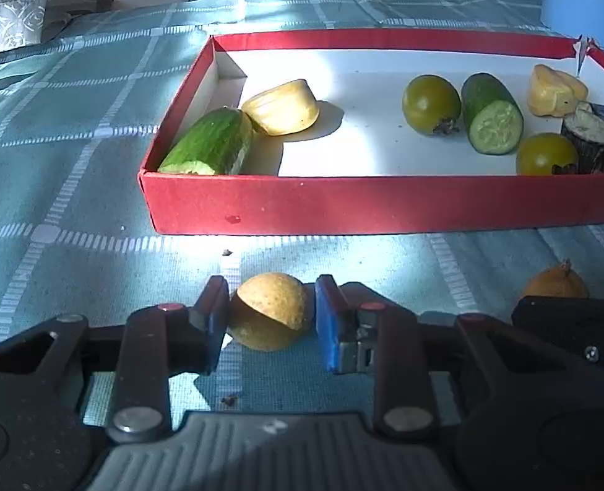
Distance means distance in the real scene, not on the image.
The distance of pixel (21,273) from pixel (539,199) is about 22.9 cm.
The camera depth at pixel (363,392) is 14.6 cm.
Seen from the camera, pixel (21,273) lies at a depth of 17.4 cm.
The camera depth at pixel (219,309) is 12.7 cm.
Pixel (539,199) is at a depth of 18.6 cm.
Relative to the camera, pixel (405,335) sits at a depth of 9.3 cm.
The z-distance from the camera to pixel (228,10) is 48.9 cm.
